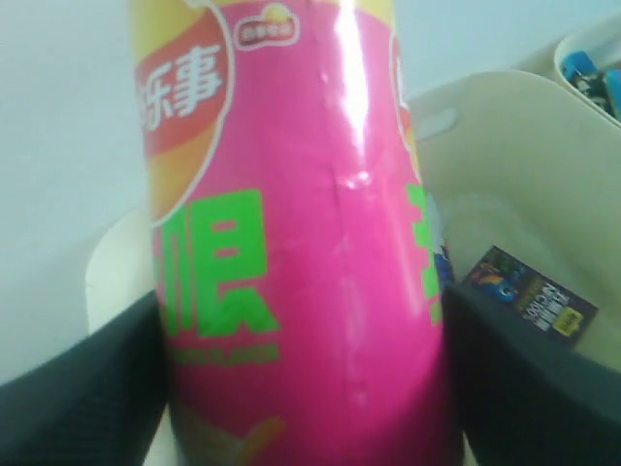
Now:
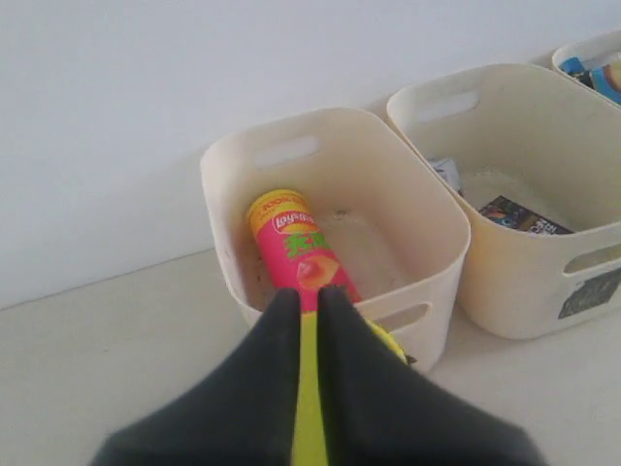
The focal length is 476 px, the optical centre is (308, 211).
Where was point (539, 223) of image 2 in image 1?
[545, 291]
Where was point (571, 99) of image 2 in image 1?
[585, 127]
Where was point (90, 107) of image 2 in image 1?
out of view
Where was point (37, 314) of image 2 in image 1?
out of view
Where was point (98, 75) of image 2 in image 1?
out of view
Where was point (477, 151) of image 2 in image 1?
[458, 176]
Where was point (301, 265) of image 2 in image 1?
hidden
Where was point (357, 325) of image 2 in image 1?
on the gripper
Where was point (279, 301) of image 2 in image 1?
on the gripper
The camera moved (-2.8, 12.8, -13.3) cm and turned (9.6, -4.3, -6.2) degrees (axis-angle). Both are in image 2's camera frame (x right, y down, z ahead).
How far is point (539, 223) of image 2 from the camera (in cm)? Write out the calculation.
Same point in image 1: (545, 291)
Lens distortion: small
With the camera's turn undone = (545, 291) rotated by (-9.6, 4.3, 6.2) degrees = (589, 412)
Parallax in y = 412 - 223 = 189 px
Pixels from centre = 412 - 211 = 201 px
Depth = (focal length * move down - pixels from centre * move ahead) / parallax = (476 * 12.8 - 201 * (-13.3)) / 189 = (6092.8 - (-2673.3)) / 189 = 8766.1 / 189 = 46.4 cm
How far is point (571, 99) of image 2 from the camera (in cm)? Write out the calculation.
Same point in image 1: (585, 127)
Lens distortion: small
With the camera's turn undone = (585, 127) rotated by (-9.6, 4.3, 6.2) degrees = (635, 239)
Parallax in y = 239 - 99 = 140 px
Pixels from centre = 239 - 211 = 28 px
Depth = (focal length * move down - pixels from centre * move ahead) / parallax = (476 * 12.8 - 28 * (-13.3)) / 140 = (6092.8 - (-372.4)) / 140 = 6465.2 / 140 = 46.2 cm
